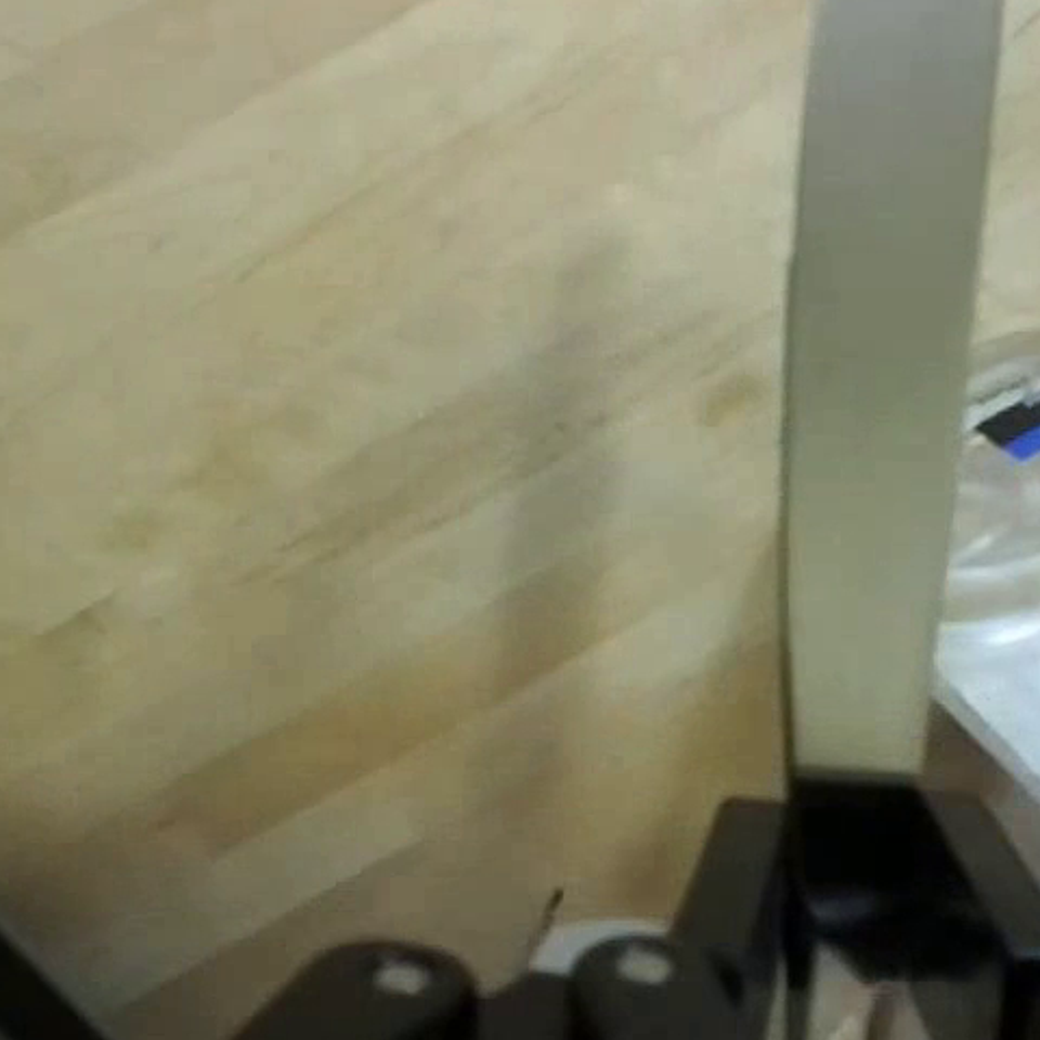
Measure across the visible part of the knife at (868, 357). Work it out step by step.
Real size ≈ 1.6 cm
Edges: (784, 350), (970, 366)
Size in pixels = sqrt((970 - 784)^2 + (366 - 350)^2) = 187 px
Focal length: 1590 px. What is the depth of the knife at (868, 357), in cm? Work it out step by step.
Depth = focal length * real size / size in pixels = 1590 * 1.6 / 187 = 13.6 cm
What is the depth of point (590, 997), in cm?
11.9
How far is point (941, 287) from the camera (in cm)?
13.8
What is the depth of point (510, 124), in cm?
30.4
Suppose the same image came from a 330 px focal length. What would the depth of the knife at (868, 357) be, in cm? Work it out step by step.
Depth = focal length * real size / size in pixels = 330 * 1.6 / 187 = 2.8 cm
